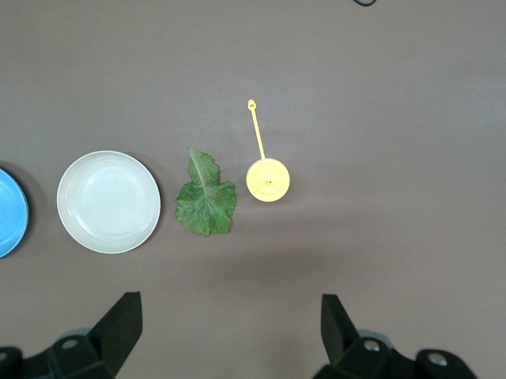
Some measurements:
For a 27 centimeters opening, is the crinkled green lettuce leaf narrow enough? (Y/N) Y.
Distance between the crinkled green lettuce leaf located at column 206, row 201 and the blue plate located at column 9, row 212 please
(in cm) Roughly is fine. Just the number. 39
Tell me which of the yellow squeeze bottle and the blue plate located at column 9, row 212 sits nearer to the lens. yellow squeeze bottle
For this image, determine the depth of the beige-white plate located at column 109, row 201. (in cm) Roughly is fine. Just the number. 60
